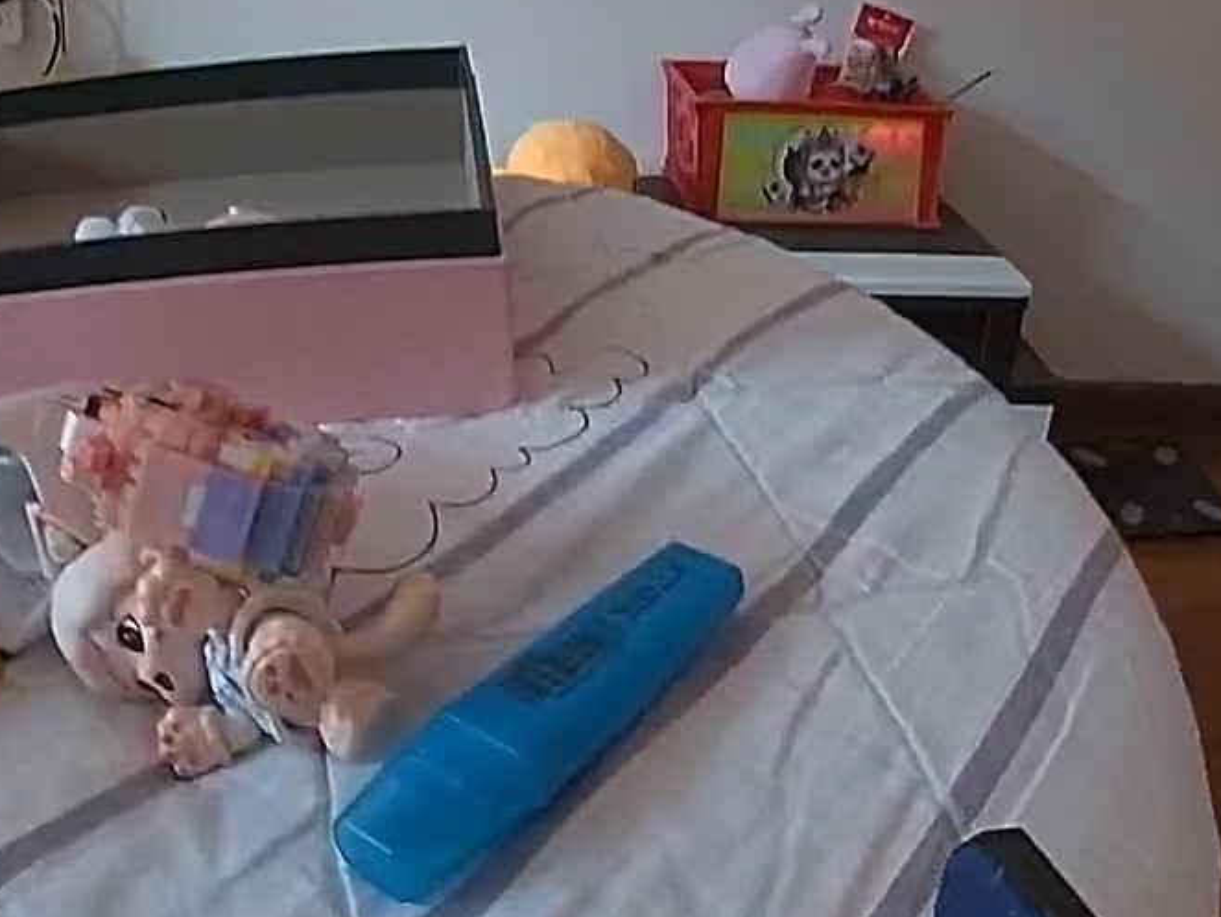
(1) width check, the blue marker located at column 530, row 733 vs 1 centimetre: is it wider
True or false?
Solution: True.
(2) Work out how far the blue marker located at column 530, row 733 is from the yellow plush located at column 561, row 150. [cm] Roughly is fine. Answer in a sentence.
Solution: The straight-line distance between the blue marker located at column 530, row 733 and the yellow plush located at column 561, row 150 is 109 centimetres.
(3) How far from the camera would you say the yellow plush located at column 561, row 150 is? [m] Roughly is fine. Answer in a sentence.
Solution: In this image, the depth of the yellow plush located at column 561, row 150 is roughly 1.18 metres.
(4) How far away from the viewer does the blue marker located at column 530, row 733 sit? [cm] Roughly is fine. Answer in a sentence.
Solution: The blue marker located at column 530, row 733 has a depth from the camera of 19 centimetres.
